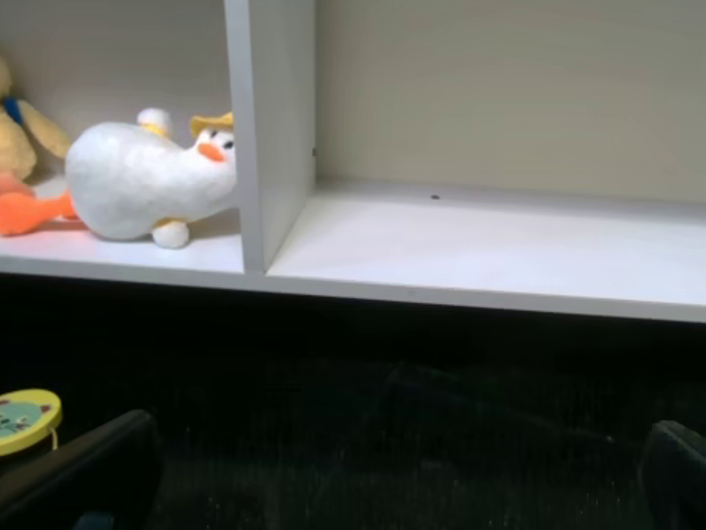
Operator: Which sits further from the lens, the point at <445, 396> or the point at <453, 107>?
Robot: the point at <453, 107>
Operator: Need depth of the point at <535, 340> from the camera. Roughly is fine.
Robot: 0.39 m
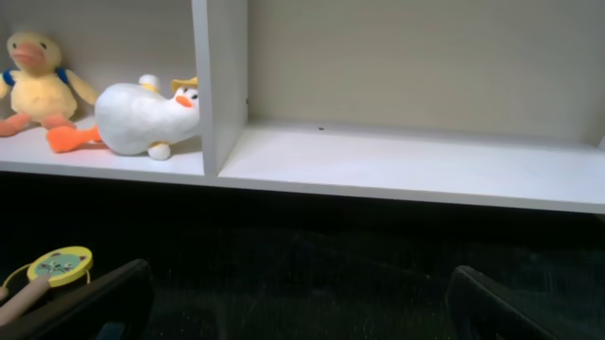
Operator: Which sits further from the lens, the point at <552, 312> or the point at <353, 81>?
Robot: the point at <353, 81>
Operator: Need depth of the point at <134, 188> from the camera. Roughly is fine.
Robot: 0.44 m
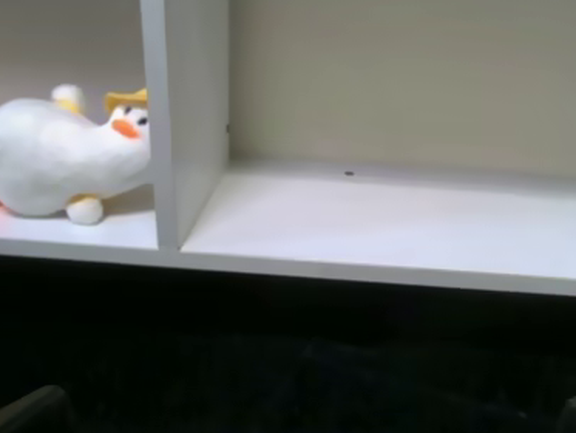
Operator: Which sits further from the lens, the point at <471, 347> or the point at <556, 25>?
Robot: the point at <556, 25>
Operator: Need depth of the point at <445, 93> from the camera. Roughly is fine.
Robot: 0.45 m
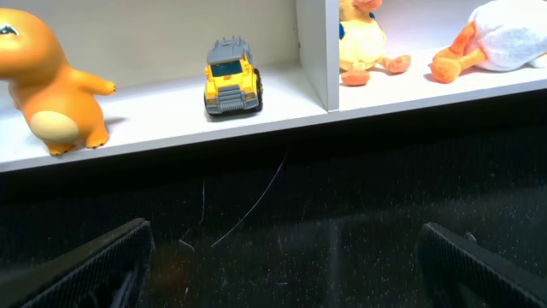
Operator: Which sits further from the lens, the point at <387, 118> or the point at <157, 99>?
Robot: the point at <387, 118>
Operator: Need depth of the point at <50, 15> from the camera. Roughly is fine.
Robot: 0.40 m
